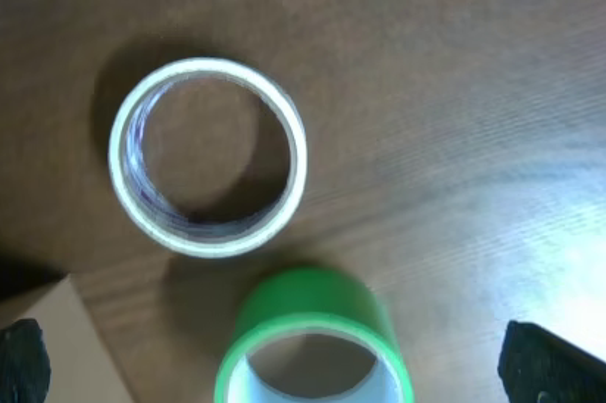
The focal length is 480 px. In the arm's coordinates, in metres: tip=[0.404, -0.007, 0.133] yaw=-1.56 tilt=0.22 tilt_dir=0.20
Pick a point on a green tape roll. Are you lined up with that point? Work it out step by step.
Green tape roll: at (306, 302)
Going straight down, the gripper lands at: (291, 185)
Offset right in the image ≈ 0.007 m
Offset up in the image ≈ -0.050 m
Image right, in the arm's axes = (cos(yaw), sin(yaw)) = (cos(-1.56), sin(-1.56)) = (0.011, -1.000)
Image up, in the arm's axes = (-sin(yaw), cos(yaw)) = (1.000, 0.011)
Move = offset right × image right + offset up × image up = 0.007 × (0.011, -1.000) + (-0.050) × (1.000, 0.011) = (-0.050, -0.008) m
New position = tip + move = (0.404, -0.007) + (-0.050, -0.008) = (0.354, -0.015) m
Length of the move = √((-0.050)² + (-0.008)²) = 0.051 m
Lined up (within 0.02 m)? 0.051 ≥ 0.02, so no
